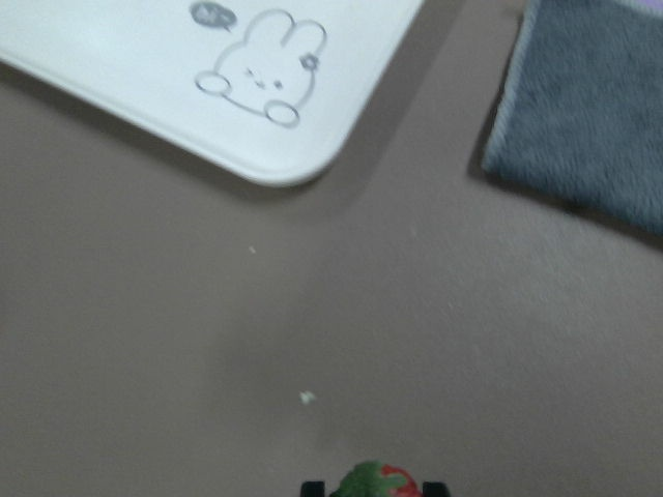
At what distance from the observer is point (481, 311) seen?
20.8 cm

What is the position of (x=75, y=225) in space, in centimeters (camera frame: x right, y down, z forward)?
(-12.5, -1.1, 23.2)

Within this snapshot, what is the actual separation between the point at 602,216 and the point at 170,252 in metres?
0.200

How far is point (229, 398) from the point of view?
7.98 inches

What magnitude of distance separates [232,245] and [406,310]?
0.085m

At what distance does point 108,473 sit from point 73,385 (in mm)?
41

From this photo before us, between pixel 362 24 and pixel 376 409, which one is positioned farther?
pixel 362 24

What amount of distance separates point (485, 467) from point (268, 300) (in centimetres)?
11.2

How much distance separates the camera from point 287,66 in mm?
252

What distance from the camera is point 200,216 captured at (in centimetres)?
23.0

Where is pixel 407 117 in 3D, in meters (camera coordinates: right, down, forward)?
(0.037, -0.065, 0.240)

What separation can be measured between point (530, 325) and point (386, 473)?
9.4cm

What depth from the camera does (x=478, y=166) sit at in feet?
0.754

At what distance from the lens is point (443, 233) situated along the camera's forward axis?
220 millimetres

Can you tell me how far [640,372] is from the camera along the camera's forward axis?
0.645 feet

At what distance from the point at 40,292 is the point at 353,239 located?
147mm

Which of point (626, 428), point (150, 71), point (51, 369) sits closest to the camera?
point (626, 428)

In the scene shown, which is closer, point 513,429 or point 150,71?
point 513,429

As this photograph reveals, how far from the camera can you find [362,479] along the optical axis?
0.504ft

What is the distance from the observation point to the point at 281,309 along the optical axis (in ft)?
0.700

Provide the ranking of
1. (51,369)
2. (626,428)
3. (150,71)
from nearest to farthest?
(626,428)
(51,369)
(150,71)

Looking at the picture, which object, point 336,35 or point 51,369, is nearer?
point 51,369

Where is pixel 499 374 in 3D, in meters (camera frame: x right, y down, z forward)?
(0.070, 0.053, 0.199)
